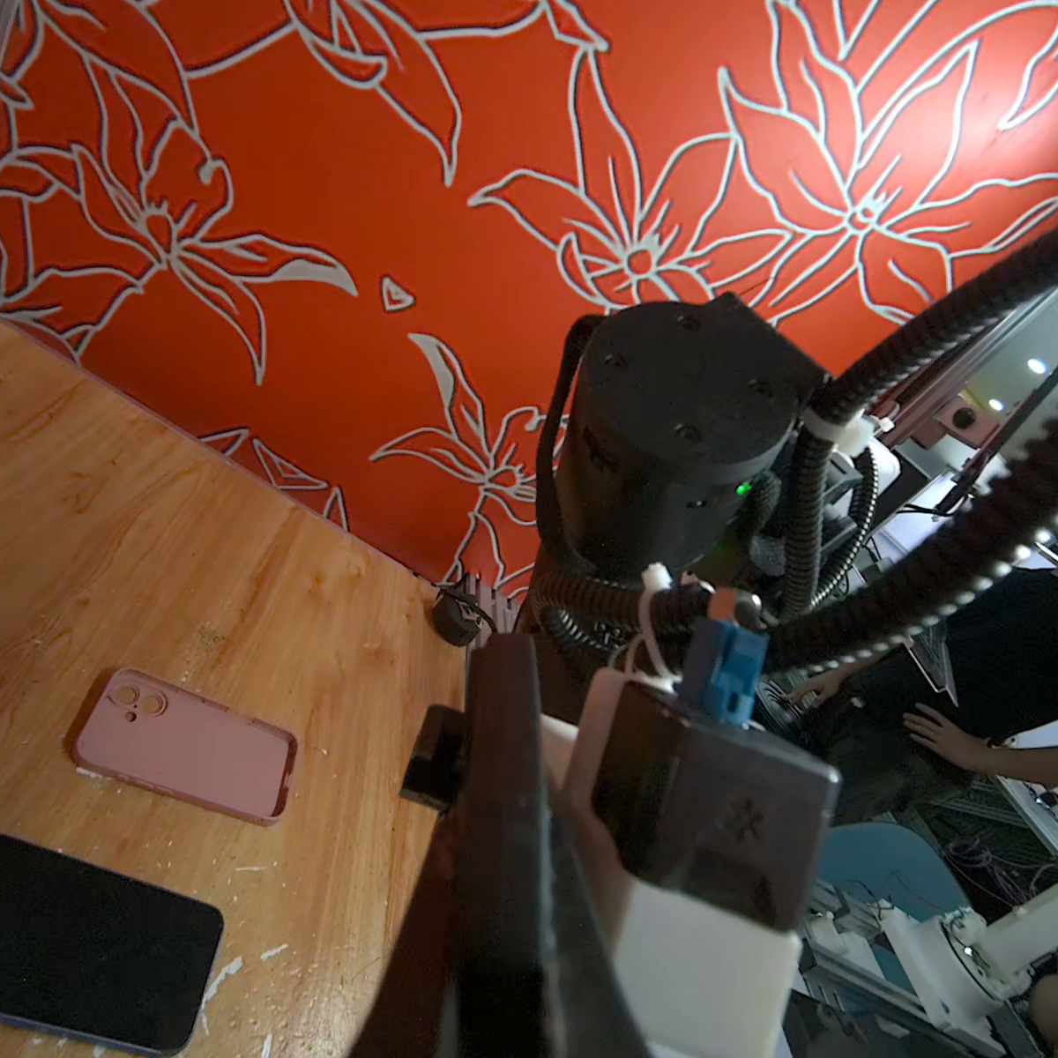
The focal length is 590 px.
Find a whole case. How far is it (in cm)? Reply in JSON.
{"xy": [184, 744], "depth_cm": 43.7}
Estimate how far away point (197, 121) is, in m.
0.607
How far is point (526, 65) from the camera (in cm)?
58.6
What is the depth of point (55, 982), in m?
0.308
